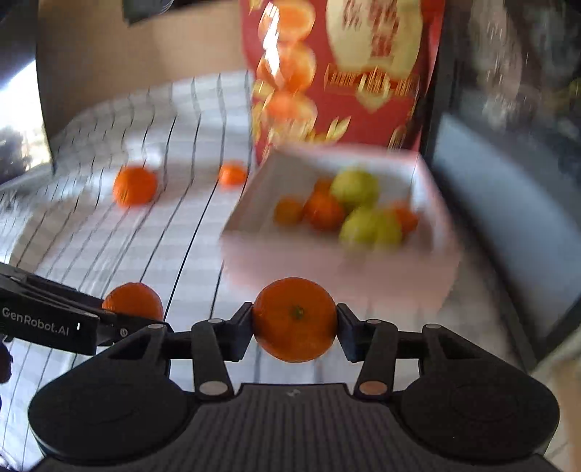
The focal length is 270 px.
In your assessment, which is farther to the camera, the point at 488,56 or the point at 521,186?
the point at 488,56

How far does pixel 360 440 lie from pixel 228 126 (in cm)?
47.9

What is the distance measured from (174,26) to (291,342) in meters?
0.495

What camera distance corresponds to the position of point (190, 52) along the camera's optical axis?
34.7 cm

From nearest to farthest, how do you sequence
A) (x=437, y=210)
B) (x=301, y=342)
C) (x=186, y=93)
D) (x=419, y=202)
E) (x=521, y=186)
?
(x=301, y=342)
(x=521, y=186)
(x=437, y=210)
(x=419, y=202)
(x=186, y=93)

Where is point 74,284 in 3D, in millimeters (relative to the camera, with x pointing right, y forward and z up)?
(-277, 258, -52)

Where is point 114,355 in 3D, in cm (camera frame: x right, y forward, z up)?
(-5.3, 6.2, -3.3)

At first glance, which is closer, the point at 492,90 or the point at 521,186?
the point at 521,186

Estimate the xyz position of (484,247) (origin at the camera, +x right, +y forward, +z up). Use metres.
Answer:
(0.200, 0.233, -0.004)

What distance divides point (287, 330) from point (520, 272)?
0.221 m

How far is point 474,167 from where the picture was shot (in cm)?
25.5

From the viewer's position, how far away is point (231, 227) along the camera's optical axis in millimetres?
231

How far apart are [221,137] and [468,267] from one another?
0.411m

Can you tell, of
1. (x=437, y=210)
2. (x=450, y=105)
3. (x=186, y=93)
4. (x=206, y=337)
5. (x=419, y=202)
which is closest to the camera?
(x=206, y=337)

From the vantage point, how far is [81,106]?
1.237 ft

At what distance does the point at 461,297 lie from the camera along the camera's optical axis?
0.233 meters

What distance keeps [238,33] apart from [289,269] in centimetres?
38.4

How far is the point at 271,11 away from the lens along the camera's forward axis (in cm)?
25.1

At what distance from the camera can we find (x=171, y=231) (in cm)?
32.6

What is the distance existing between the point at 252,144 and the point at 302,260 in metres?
0.295

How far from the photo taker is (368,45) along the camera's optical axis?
0.818ft

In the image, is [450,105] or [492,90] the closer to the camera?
[492,90]

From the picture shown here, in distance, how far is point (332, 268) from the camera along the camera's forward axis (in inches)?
8.18
